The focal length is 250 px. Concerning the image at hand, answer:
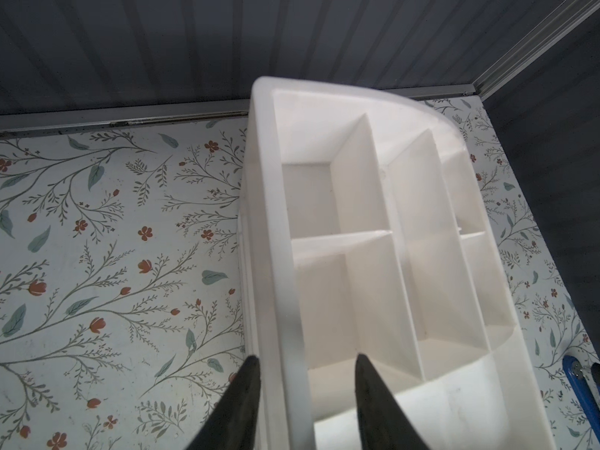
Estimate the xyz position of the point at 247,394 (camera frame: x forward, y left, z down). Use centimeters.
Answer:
(7.8, 1.6, 4.9)

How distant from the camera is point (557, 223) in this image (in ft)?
1.771

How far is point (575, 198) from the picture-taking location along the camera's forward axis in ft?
1.672

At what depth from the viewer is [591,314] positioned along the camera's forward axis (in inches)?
20.31

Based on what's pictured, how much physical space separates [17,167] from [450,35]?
0.674 meters

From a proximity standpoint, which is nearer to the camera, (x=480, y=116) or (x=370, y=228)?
(x=370, y=228)

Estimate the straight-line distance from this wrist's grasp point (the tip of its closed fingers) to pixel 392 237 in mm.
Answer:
91

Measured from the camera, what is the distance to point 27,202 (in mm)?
305

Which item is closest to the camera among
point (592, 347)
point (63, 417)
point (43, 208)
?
point (63, 417)

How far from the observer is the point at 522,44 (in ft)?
1.703

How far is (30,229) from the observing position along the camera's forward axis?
300 mm

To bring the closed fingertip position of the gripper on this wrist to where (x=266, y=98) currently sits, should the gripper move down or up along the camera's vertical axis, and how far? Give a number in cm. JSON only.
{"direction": "up", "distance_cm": 11.1}

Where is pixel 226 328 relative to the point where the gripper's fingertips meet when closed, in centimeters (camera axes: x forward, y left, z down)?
(23.4, 9.7, 7.5)

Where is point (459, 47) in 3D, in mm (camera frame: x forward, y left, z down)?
(482, -310, -322)

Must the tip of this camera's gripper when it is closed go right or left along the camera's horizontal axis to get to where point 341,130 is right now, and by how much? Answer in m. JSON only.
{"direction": "right", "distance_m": 0.026}

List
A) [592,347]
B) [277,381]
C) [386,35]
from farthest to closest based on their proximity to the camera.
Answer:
[592,347]
[386,35]
[277,381]

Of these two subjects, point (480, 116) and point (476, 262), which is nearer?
point (476, 262)

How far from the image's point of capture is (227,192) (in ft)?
1.220

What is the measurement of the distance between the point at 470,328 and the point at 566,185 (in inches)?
22.81

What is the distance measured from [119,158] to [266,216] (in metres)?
0.339

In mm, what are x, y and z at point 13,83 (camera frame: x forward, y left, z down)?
(309, 345, -160)

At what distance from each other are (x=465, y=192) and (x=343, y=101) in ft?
0.398

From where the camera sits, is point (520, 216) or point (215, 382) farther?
point (520, 216)

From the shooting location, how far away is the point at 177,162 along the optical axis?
1.193 feet

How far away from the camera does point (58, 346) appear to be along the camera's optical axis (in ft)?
0.921

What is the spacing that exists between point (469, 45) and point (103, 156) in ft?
2.150

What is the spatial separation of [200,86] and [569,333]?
78.8cm
